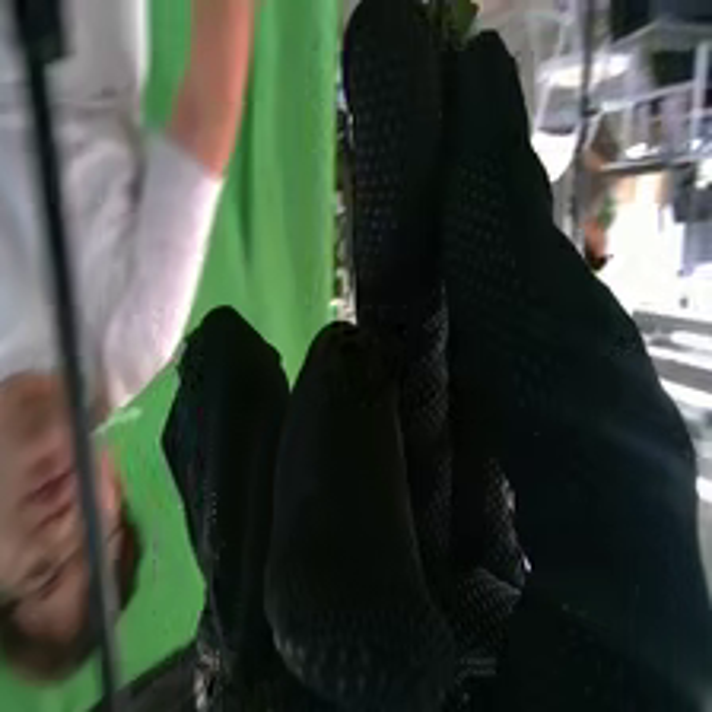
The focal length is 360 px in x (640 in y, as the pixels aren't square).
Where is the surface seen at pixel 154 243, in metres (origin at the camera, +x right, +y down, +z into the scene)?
(-0.344, -0.104, 0.597)

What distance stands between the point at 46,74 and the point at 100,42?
0.42 m

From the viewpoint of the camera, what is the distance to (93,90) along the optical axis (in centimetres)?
57.1

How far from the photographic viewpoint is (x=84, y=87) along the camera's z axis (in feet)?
1.84

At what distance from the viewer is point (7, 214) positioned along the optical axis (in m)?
0.48

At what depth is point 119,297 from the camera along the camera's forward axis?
0.62 meters

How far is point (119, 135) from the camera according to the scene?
1.948 feet

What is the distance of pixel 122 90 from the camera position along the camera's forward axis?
60.0 cm

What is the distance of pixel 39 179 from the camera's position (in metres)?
0.25

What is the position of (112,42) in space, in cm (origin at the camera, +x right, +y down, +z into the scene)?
(-40.4, -28.6, 58.2)

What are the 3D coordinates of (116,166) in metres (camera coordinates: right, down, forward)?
(-0.404, -0.175, 0.591)

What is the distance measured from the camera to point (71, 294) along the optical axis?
0.27 metres

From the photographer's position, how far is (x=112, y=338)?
0.62 meters
